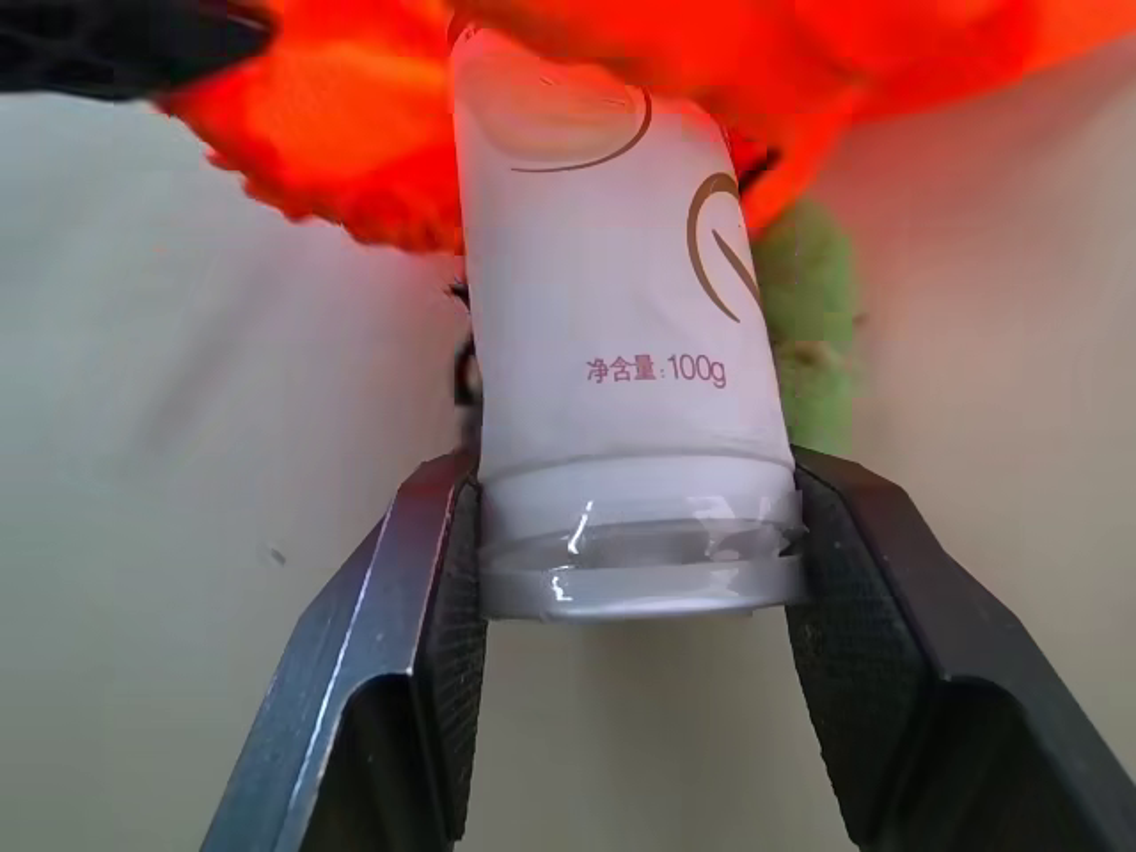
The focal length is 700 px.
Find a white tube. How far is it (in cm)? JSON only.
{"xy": [615, 355], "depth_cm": 8.1}
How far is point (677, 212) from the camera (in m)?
0.088
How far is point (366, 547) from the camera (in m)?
0.070
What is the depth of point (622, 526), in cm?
7.3
